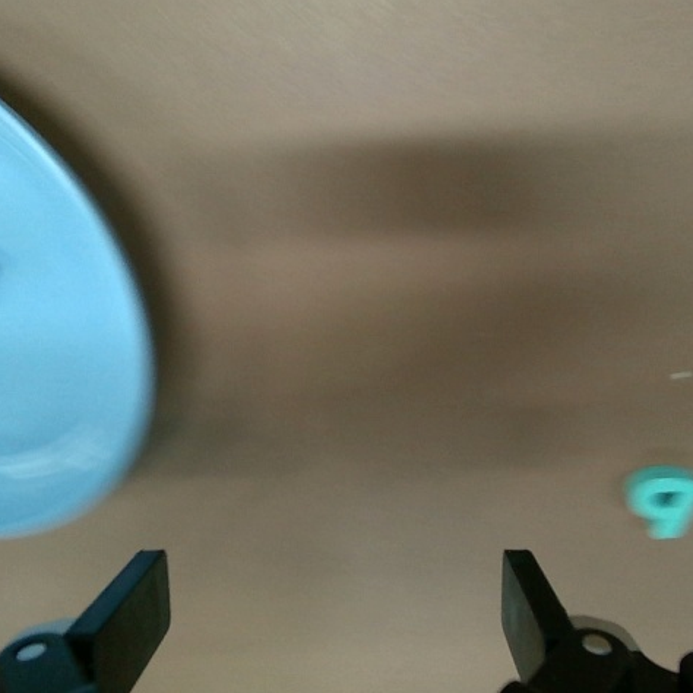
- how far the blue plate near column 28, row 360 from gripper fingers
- Something like 145 millimetres.
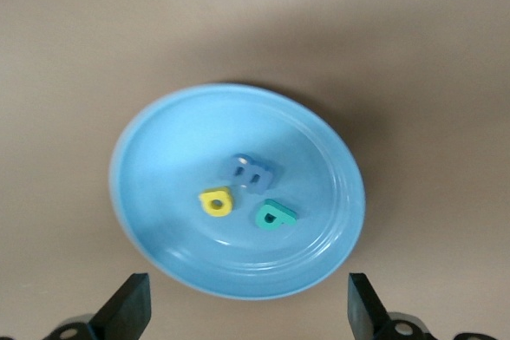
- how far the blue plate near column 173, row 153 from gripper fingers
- Something like 136 millimetres.
